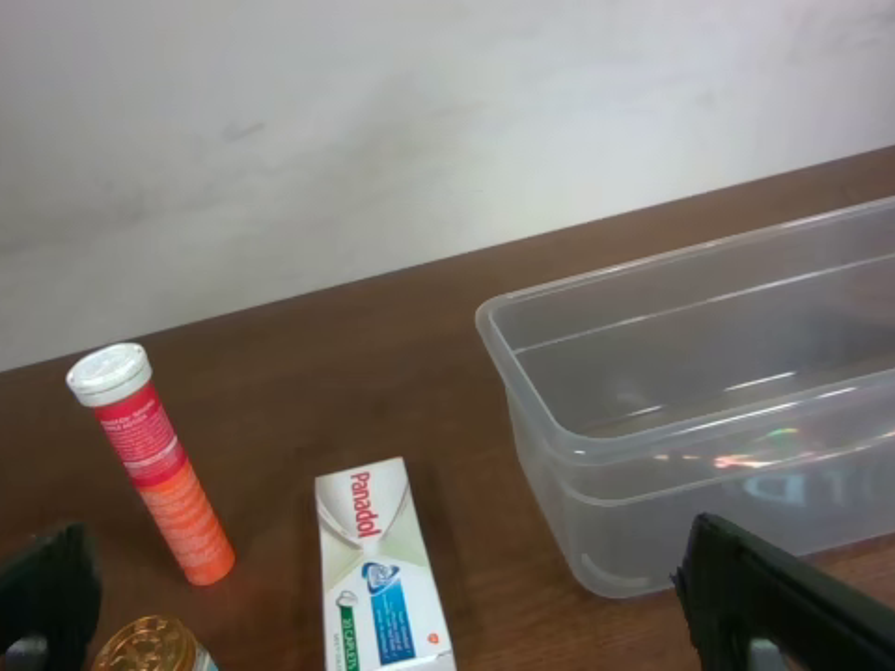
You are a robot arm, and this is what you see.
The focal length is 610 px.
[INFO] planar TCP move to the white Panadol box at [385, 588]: 0.4cm left and 14.4cm down
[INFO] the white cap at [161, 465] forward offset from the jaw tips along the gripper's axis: 15.4cm
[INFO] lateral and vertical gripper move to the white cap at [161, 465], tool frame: 10.7cm left and 10.4cm down
